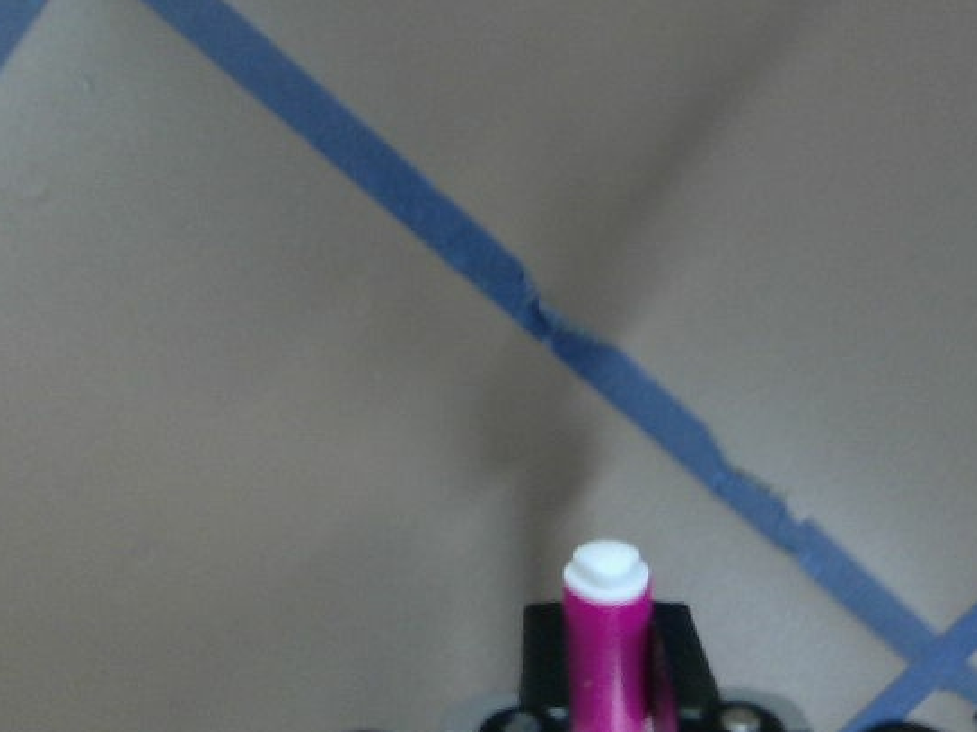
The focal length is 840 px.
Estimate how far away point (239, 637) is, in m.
0.190
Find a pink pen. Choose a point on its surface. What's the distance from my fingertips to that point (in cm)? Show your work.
Where the fingertips would meet: at (605, 657), depth ~ 16.0 cm
Pink pen: at (607, 680), depth ~ 12.8 cm
Ahead = object depth - fingertip depth = 12.8 - 16.0 = -3.2 cm
Right of the fingertips ~ -0.2 cm
Down from the fingertips ~ -0.8 cm
Straight-line distance = sqrt(ahead**2 + right**2 + down**2) = sqrt((-3.2)**2 + (-0.2)**2 + (-0.8)**2) = 3.3 cm
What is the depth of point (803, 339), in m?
0.177
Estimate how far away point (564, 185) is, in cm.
16.7
